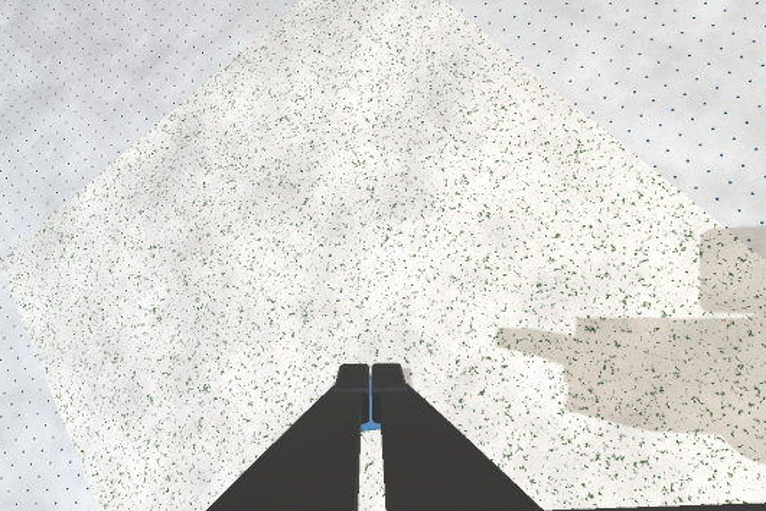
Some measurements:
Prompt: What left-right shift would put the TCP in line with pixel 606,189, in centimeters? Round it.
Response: right by 15 cm

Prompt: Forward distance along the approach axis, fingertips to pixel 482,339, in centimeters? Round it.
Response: roughly 11 cm

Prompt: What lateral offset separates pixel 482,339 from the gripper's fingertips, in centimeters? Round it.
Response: right by 7 cm

